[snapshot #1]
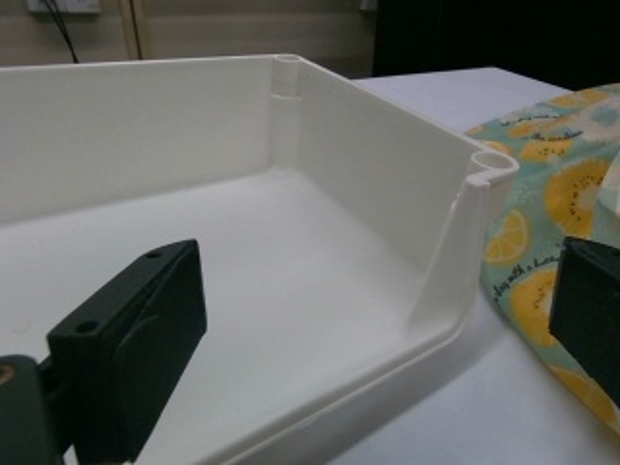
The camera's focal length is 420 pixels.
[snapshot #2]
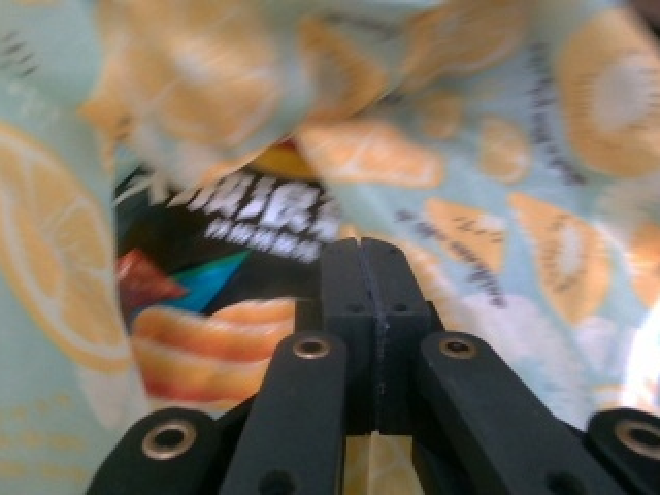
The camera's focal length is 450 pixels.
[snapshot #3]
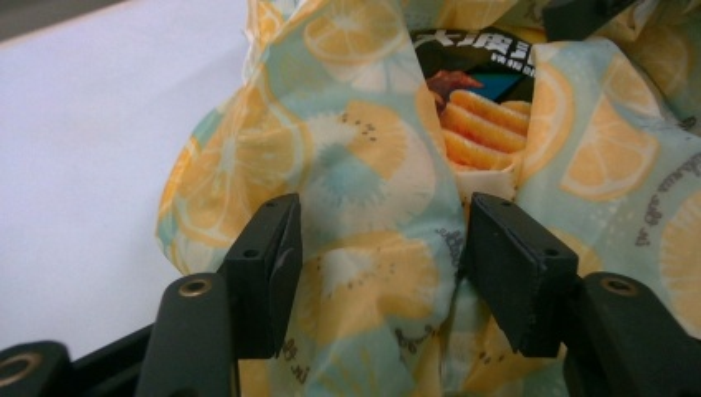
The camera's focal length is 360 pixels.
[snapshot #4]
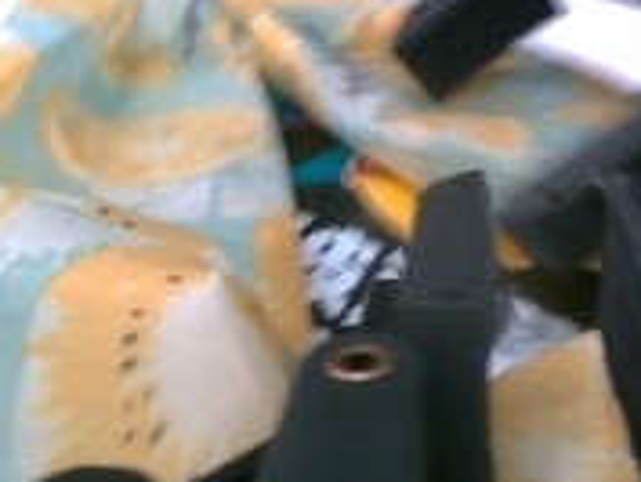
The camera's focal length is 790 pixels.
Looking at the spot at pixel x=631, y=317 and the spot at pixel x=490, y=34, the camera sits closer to the spot at pixel x=631, y=317.
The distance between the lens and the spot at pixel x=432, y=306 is 3 inches.
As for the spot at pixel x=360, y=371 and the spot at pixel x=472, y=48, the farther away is the spot at pixel x=472, y=48.
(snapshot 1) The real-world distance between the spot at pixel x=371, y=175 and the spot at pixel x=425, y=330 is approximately 4 inches.
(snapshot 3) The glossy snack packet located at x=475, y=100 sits 5 inches from the camera.
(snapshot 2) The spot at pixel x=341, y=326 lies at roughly 3 inches from the camera.
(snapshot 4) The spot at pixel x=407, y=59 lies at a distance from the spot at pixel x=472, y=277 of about 4 inches.
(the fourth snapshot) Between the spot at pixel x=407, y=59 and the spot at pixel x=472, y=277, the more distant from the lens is the spot at pixel x=407, y=59.
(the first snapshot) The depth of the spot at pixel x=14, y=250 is 9 inches.
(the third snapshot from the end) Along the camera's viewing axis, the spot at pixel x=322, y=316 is 3 inches out.
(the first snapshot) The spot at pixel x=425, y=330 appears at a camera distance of 7 inches.
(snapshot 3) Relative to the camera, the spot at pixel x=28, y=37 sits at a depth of 12 inches.
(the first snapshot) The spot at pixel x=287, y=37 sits 67 inches from the camera.
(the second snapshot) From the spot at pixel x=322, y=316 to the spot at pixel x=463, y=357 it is 1 inch.
